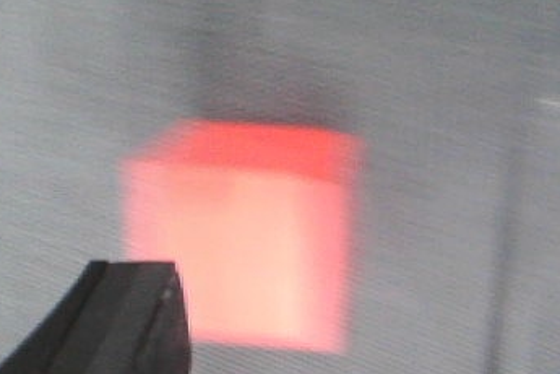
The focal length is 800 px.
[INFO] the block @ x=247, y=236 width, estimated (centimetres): 5.2
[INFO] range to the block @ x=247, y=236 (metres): 0.144
